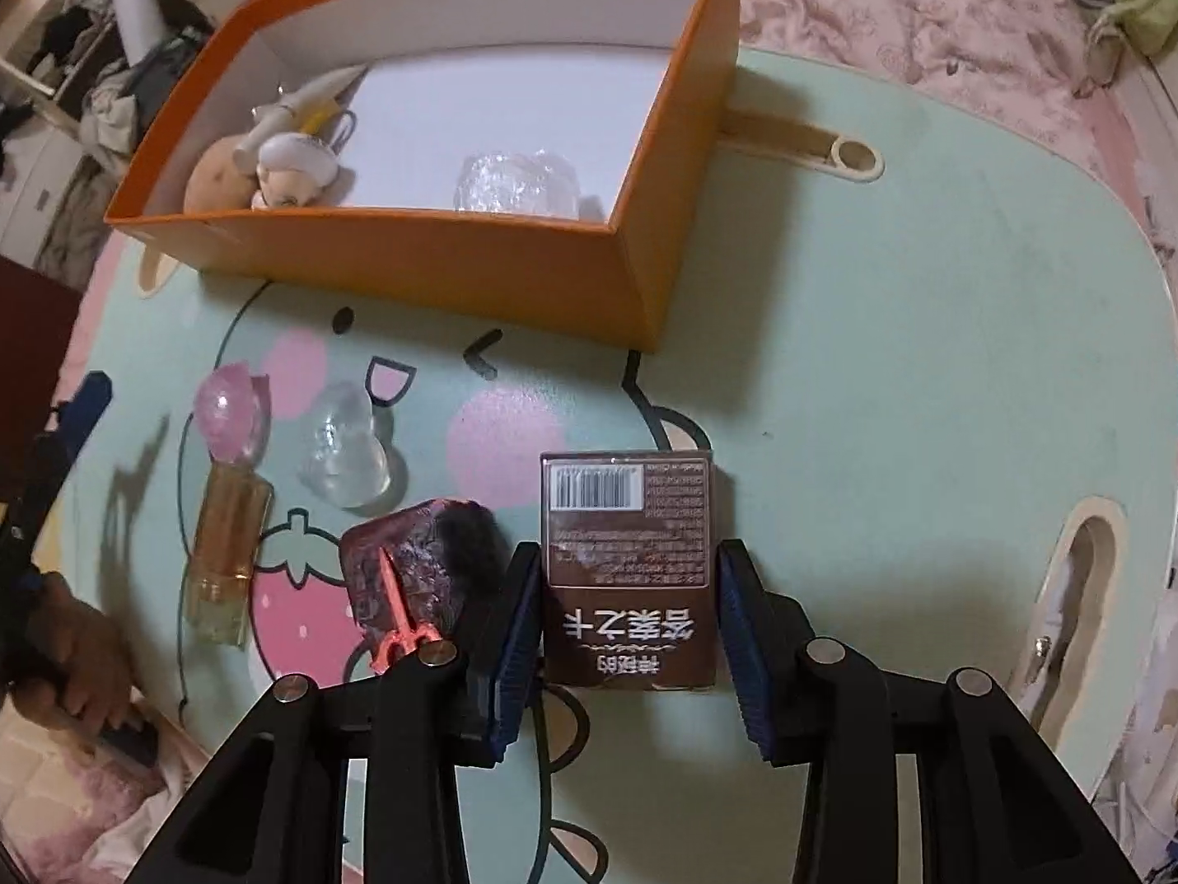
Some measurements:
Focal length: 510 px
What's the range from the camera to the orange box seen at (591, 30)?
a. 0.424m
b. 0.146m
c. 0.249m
b.
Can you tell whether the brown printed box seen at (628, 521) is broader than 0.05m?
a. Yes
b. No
b.
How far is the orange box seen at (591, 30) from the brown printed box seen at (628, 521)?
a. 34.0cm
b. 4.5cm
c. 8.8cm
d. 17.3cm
d.
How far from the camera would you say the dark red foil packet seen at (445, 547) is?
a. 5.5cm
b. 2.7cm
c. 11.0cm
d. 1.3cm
c.
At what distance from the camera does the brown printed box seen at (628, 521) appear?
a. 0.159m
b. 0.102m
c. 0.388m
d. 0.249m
b.
